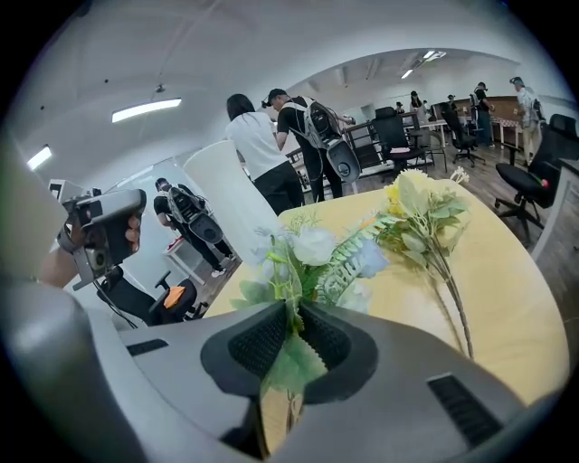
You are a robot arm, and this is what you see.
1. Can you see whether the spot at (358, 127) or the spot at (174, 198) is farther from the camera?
spot at (358, 127)
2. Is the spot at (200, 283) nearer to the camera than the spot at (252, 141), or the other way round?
spot at (252, 141)
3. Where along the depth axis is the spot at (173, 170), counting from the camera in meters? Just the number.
2.60
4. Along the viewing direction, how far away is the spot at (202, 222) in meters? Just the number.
1.59
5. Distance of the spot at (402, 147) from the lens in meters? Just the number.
1.66
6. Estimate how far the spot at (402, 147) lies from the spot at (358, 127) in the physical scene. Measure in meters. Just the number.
0.96
